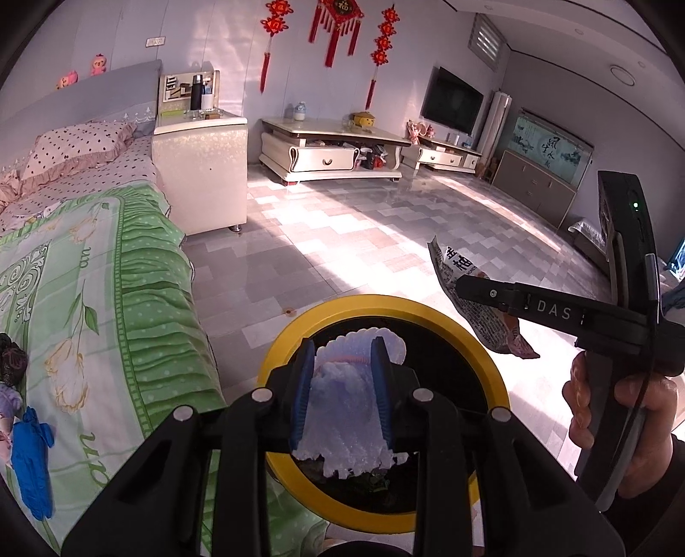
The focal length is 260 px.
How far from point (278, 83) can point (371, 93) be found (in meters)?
1.128

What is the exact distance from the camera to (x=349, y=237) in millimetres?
1513

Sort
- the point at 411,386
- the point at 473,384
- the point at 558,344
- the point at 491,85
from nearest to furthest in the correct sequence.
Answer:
the point at 411,386 → the point at 473,384 → the point at 558,344 → the point at 491,85

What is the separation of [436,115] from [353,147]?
2106 mm

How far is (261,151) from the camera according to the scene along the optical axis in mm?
2206

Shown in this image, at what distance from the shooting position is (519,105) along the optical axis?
328.4 cm

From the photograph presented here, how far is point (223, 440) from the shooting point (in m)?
0.056

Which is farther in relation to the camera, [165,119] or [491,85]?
[491,85]

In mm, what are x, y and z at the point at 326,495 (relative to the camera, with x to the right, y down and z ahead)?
(-14, 169, 153)

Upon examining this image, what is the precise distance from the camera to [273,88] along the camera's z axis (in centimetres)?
185.1

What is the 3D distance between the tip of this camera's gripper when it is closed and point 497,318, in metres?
0.122

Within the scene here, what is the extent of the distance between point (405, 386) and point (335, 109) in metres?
2.899

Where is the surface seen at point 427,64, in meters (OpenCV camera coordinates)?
(1.110, -2.816, 2.487)

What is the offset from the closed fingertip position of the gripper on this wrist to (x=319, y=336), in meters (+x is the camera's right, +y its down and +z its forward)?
(-0.027, 0.031, 0.165)

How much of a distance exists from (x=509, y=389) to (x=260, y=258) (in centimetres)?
127.5

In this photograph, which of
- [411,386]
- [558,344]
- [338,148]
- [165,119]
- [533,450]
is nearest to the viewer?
[533,450]

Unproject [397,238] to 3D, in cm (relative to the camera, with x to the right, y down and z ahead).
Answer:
(33.6, -24.8, 161.7)

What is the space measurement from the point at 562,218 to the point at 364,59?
378.2 centimetres

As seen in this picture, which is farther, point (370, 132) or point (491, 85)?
point (491, 85)

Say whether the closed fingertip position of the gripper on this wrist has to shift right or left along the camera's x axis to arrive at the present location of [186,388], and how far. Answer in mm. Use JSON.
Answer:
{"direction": "left", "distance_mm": 166}

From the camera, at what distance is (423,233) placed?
1751mm

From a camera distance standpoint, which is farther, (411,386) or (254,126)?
(254,126)

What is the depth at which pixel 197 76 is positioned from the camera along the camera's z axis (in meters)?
1.149

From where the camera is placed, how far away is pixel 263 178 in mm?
1997

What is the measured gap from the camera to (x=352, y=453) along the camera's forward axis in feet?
0.337

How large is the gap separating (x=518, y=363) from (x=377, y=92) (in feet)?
9.720

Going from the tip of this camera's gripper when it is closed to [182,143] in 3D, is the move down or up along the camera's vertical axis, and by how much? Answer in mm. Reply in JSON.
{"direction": "up", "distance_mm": 618}
